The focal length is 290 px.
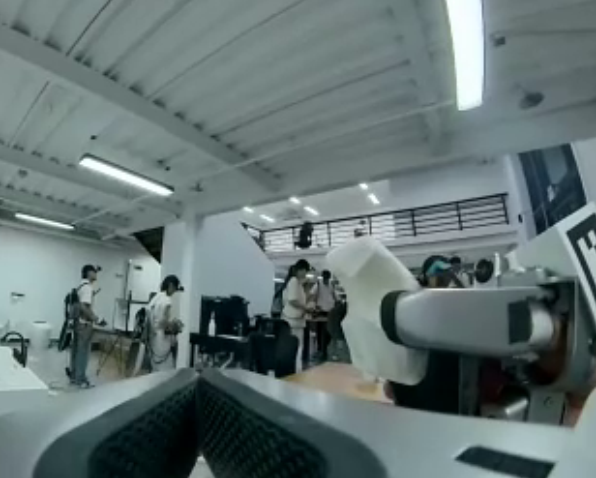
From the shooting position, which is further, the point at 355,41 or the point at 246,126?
the point at 246,126

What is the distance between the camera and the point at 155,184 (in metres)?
3.073

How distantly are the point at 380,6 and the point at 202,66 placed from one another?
125.7 cm

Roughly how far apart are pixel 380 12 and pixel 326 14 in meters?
0.339

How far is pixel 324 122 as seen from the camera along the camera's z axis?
109.51 inches

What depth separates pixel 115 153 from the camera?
9.353ft

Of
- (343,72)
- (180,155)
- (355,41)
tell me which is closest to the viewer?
(355,41)

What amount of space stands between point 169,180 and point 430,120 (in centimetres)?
325.9

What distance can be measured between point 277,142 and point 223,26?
1.569m

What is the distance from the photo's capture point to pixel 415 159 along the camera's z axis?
329.2cm

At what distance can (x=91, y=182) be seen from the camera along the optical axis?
129.08 inches

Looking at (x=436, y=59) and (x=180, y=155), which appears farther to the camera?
(x=180, y=155)

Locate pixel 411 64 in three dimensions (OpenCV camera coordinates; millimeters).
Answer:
(850, -1171, 1917)

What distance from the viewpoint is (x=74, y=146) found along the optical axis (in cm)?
254.1

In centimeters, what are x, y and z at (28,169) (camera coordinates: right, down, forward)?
(-319.8, -86.7, 246.8)

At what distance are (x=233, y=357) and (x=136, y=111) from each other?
10.285 ft

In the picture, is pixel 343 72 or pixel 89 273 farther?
pixel 89 273

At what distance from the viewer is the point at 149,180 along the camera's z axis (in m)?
2.997

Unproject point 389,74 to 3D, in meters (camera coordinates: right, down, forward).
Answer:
(0.773, -1.240, 2.170)

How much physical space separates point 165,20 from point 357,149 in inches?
97.77

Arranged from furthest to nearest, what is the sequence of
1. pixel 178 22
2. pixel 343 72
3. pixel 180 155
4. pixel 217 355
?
pixel 217 355 > pixel 180 155 > pixel 343 72 > pixel 178 22

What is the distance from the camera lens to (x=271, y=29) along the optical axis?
1.646m

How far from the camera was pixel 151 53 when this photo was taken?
5.292ft
